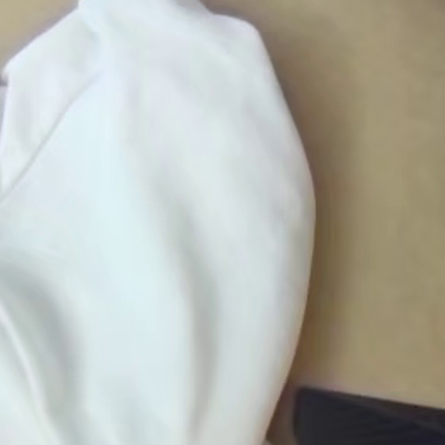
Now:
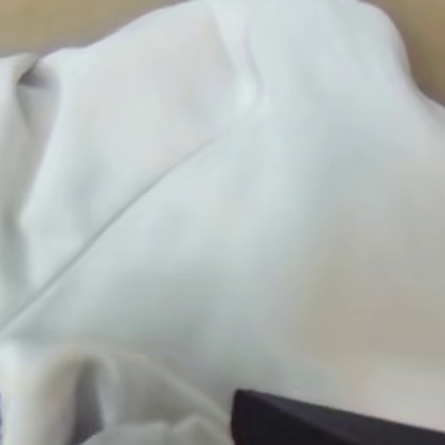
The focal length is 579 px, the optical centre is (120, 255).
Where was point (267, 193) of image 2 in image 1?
[111, 92]
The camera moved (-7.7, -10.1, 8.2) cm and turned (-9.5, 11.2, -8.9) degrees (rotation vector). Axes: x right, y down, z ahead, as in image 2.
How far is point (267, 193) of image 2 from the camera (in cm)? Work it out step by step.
In image 1: (111, 92)
Lens distortion: too large to triangulate
Depth ≈ 15.2 cm
